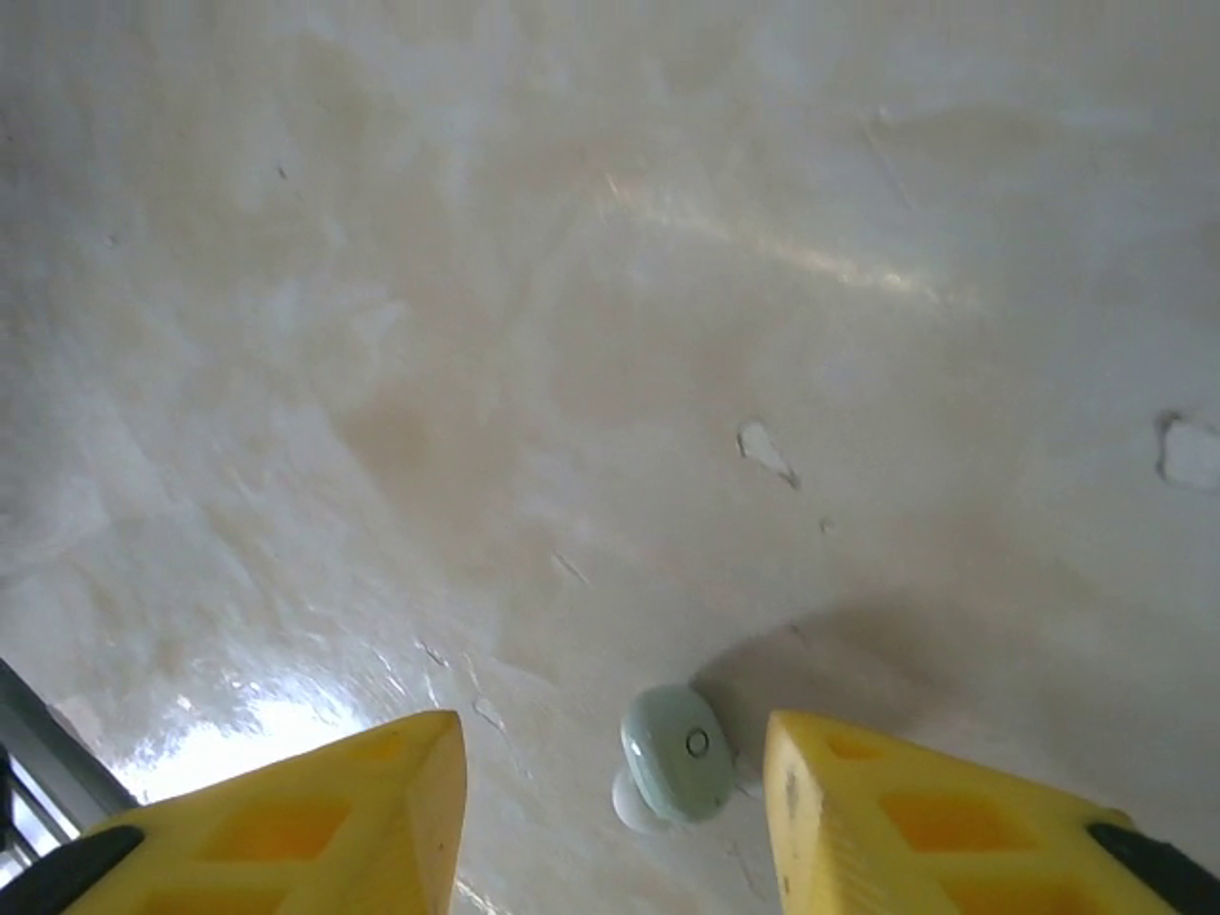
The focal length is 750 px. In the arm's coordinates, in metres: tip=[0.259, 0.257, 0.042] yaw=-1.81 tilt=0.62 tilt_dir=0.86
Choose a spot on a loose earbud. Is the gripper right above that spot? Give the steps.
Loose earbud: pixel (673, 752)
Going straight down, the gripper lands at: (722, 653)
Offset right in the image ≈ -0.003 m
Offset up in the image ≈ -0.013 m
Image right, in the arm's axes = (cos(yaw), sin(yaw)) = (cos(-1.81), sin(-1.81)) = (-0.237, -0.972)
Image up, in the arm's axes = (-sin(yaw), cos(yaw)) = (0.972, -0.237)
Move = offset right × image right + offset up × image up = -0.003 × (-0.237, -0.972) + (-0.013) × (0.972, -0.237) = (-0.012, 0.006) m
Goal = tip + move = (0.259, 0.257) + (-0.012, 0.006) = (0.247, 0.263) m
Distance to move = √((-0.012)² + 0.006²) = 0.013 m
Lined up (within 0.02 m)? 0.013 < 0.02, so yes
